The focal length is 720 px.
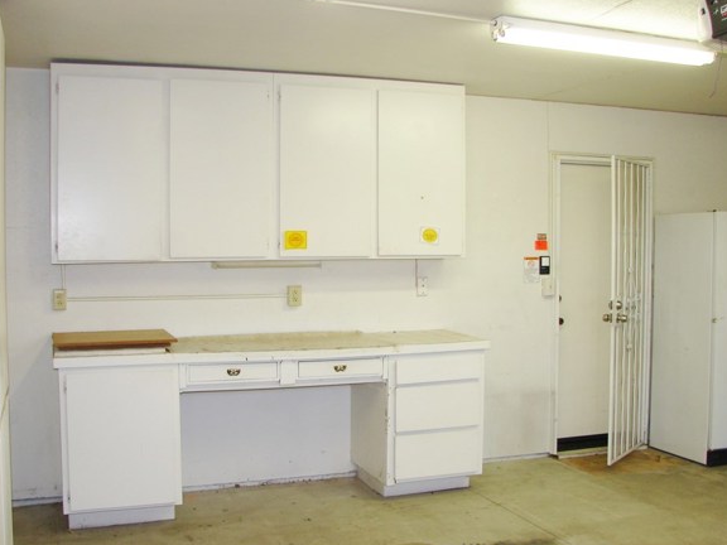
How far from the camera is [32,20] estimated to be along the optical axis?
306 cm

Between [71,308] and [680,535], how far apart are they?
3350mm

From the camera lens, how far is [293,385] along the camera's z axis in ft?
12.2

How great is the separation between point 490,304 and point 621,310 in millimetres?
860

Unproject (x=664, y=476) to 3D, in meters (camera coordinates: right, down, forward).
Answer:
(1.87, 1.27, 4.47)

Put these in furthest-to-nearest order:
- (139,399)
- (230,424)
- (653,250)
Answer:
(653,250) → (230,424) → (139,399)

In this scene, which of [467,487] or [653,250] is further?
[653,250]

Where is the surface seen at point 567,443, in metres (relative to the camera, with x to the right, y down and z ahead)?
(1.41, 1.18, 4.96)

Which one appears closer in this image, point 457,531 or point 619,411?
point 457,531

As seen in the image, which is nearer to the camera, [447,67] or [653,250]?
[447,67]

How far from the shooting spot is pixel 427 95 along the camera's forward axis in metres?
4.17

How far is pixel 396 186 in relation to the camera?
162 inches

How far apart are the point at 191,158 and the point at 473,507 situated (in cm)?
239

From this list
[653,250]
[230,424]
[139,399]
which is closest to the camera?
[139,399]

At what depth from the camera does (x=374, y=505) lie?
153 inches

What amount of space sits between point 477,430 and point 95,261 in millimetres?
2260

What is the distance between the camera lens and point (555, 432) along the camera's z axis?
15.8 ft

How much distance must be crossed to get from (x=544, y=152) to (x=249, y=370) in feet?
8.25

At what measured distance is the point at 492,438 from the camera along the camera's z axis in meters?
4.72

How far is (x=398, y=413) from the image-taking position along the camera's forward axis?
12.7 feet

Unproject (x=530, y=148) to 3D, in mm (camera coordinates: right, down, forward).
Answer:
(1114, -828, 4787)

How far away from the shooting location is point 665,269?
5.04 m

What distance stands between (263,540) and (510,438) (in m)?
1.98
